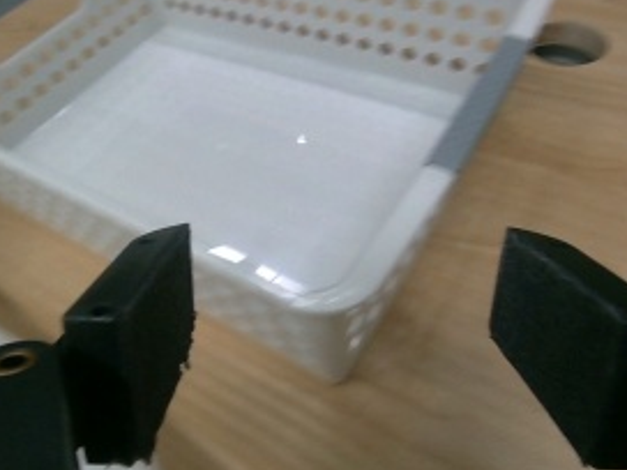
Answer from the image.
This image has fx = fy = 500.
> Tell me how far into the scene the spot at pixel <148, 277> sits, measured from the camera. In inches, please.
Approximately 3 in
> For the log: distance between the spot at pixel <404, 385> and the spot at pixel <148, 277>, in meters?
Approximately 0.15 m
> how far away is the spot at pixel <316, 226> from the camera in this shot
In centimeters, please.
Approximately 26 cm
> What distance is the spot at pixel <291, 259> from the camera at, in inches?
Approximately 10 in
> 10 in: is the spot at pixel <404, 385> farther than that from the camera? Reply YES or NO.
NO
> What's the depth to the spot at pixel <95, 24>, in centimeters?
Approximately 35 cm
